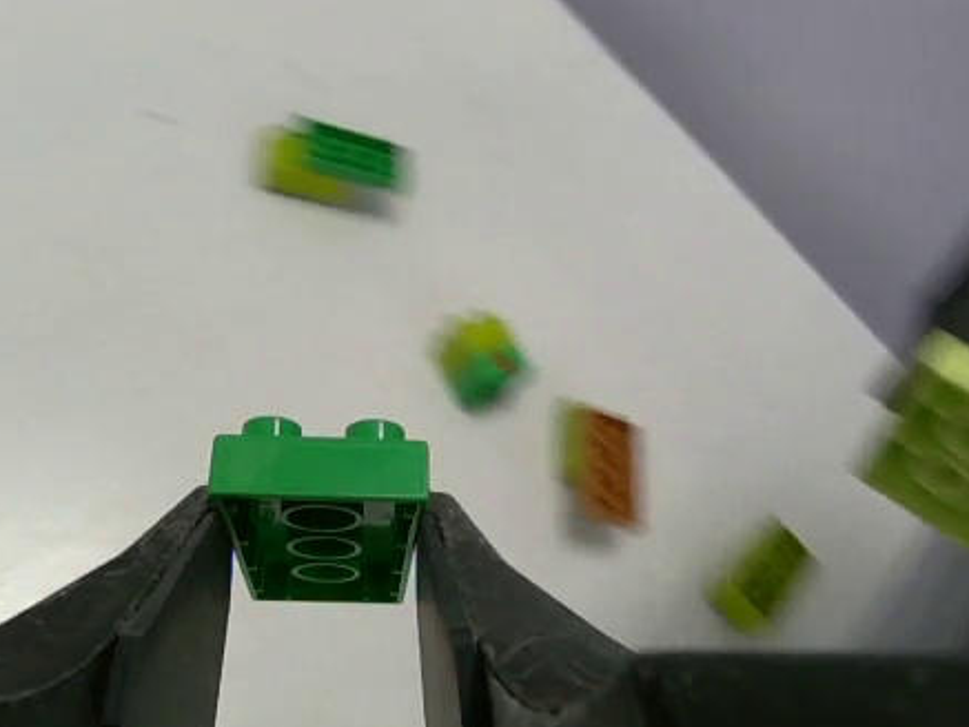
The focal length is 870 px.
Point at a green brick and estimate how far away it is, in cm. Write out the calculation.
Position in the image: (320, 510)
Opposite edges: (219, 507), (419, 512)
Apparent size = √((419 − 219)² + (512 − 507)²) = 200 px
True size ≈ 3.1 cm
Depth = focal length × true size ÷ apparent size = 870 × 3.1 ÷ 200 = 13.5 cm
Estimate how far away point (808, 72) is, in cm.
67.2
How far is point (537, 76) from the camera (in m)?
0.649
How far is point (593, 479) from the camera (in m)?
0.465
